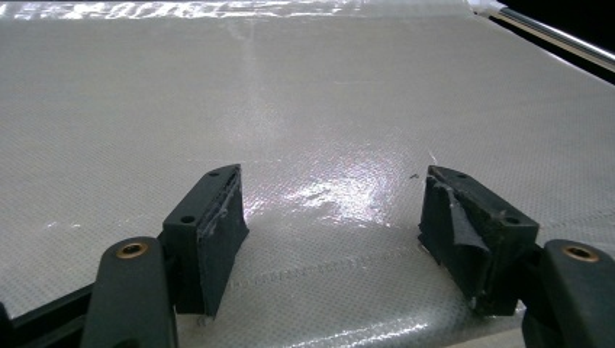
**Would you say the spot at pixel (266, 267) or the spot at pixel (372, 131) is farther from the camera?**
The spot at pixel (372, 131).

**The spot at pixel (559, 203): how much farther than the spot at pixel (280, 300)? Round it.**
About 6 centimetres.

**Is distance camera to the spot at pixel (96, 212) smaller than 6 centimetres?**
Nope.

**So how far away from us is the spot at pixel (319, 235) in this picture? Round it.**
About 12 centimetres.

